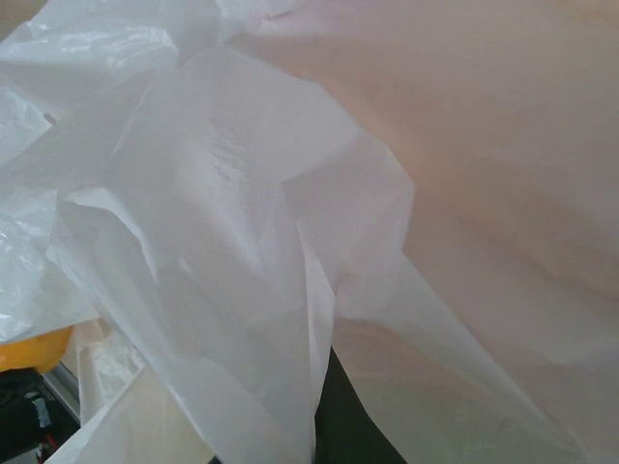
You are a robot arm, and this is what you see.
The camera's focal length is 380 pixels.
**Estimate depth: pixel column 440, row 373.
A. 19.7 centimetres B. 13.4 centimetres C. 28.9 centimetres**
A. 19.7 centimetres

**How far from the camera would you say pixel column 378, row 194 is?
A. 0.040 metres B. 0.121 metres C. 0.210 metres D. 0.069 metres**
C. 0.210 metres

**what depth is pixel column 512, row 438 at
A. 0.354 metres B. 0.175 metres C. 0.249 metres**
B. 0.175 metres

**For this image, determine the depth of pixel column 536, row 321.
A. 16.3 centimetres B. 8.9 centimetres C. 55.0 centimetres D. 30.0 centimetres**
A. 16.3 centimetres

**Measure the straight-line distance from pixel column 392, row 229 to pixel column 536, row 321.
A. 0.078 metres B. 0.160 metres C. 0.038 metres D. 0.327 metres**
A. 0.078 metres

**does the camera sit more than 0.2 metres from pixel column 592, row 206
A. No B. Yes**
A. No

